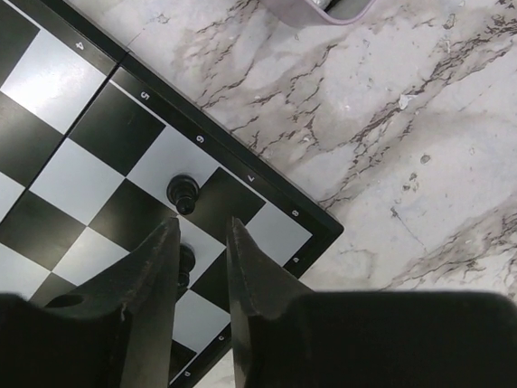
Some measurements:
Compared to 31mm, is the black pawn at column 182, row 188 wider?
No.

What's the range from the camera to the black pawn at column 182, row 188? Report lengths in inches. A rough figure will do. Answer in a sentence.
The black pawn at column 182, row 188 lies at roughly 7in from the camera.

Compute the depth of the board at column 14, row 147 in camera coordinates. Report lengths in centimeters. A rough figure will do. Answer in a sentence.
The range from the camera to the board at column 14, row 147 is 17cm.

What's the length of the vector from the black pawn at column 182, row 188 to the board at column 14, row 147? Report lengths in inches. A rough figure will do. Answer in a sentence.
The distance from the black pawn at column 182, row 188 to the board at column 14, row 147 is 3in.

